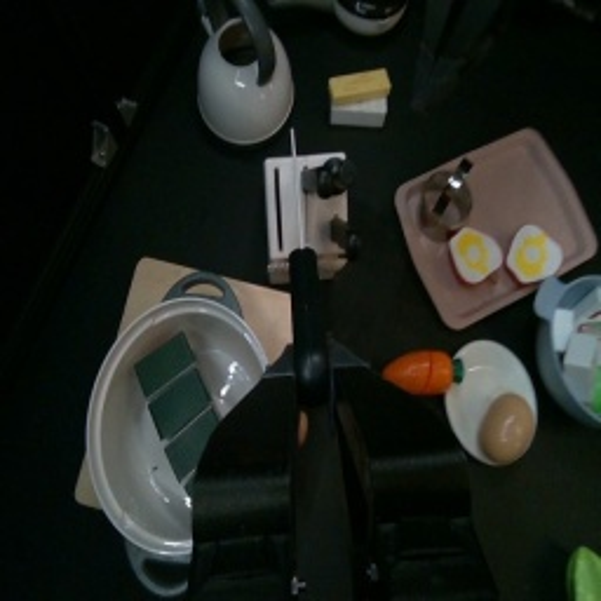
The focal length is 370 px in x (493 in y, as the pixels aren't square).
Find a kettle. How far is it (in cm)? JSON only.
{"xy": [245, 88], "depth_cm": 40.7}
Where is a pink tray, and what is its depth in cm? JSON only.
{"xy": [517, 179], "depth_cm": 44.7}
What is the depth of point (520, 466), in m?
0.37
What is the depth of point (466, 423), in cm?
37.4
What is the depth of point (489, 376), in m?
0.39
